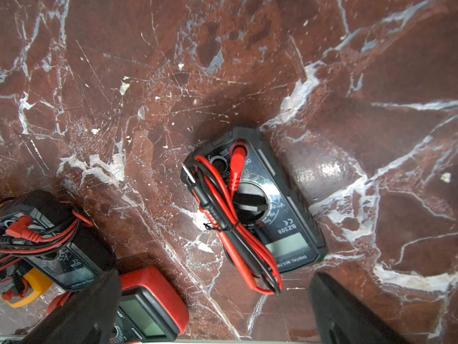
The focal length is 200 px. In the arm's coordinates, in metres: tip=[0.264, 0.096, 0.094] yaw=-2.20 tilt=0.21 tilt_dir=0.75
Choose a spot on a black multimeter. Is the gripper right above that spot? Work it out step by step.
Black multimeter: pixel (255, 205)
Going straight down, the gripper lands at: (227, 221)
Gap right in the image ≈ 0.017 m
Gap up in the image ≈ 0.002 m
Image right, in the arm's axes = (cos(yaw), sin(yaw)) = (cos(-2.20), sin(-2.20)) = (-0.589, -0.808)
Image up, in the arm's axes = (-sin(yaw), cos(yaw)) = (0.808, -0.589)
Move = gap right · image right + gap up · image up = 0.017 · (-0.589, -0.808) + 0.002 · (0.808, -0.589) = (-0.008, -0.015) m
Goal = tip + move = (0.264, 0.096) + (-0.008, -0.015) = (0.256, 0.081) m
Distance to move = √((-0.008)² + (-0.015)²) = 0.017 m
Lined up (within 0.02 m)? 0.017 < 0.02, so yes
